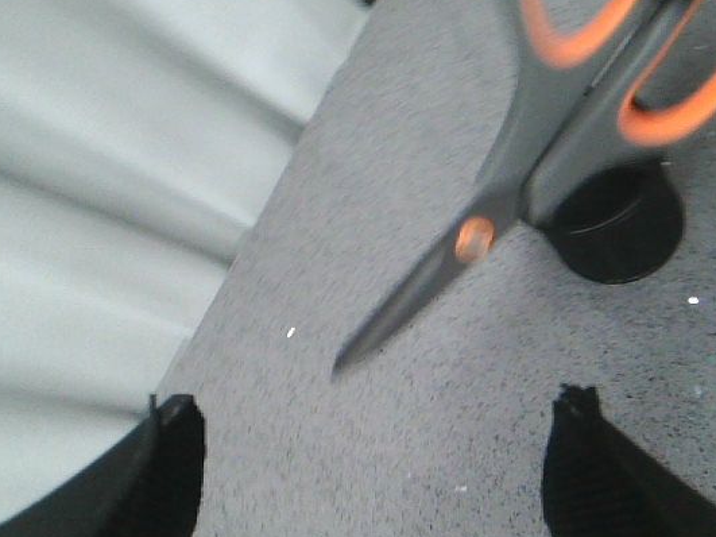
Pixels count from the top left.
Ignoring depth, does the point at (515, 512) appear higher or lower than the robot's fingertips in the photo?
lower
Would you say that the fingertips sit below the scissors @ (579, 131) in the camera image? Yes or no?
yes
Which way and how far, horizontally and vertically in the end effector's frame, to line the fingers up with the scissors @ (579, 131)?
right by 0.057 metres, up by 0.040 metres
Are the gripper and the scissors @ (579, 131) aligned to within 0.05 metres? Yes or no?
no
